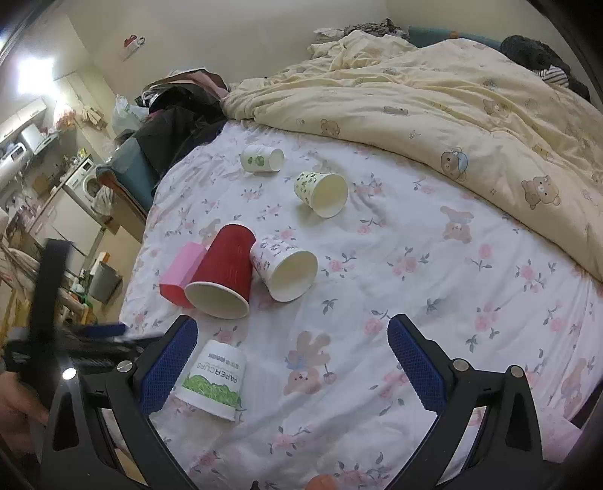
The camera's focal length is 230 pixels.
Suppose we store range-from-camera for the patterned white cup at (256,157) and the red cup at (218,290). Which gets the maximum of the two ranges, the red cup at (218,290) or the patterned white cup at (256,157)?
The patterned white cup
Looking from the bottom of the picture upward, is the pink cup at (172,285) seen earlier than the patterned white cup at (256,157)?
Yes
